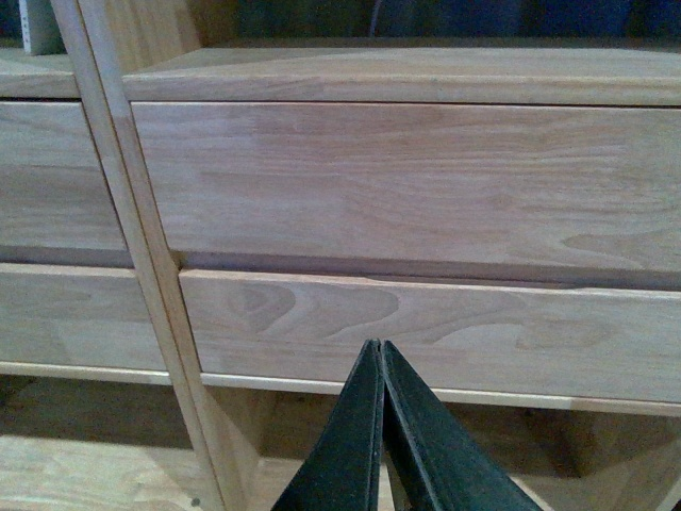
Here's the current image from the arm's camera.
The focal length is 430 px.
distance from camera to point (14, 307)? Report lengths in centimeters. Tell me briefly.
In camera coordinates, point (14, 307) has a depth of 46 centimeters.
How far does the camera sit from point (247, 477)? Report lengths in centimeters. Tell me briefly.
The depth of point (247, 477) is 72 centimeters.
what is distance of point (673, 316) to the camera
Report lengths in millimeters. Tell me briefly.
Point (673, 316) lies at roughly 393 millimeters from the camera.
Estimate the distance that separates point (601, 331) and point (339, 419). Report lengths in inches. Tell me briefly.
Measured point to point, point (601, 331) and point (339, 419) are 17 inches apart.
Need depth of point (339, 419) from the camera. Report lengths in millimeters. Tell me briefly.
The camera is separated from point (339, 419) by 72 millimeters.
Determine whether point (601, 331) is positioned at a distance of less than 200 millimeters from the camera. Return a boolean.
False
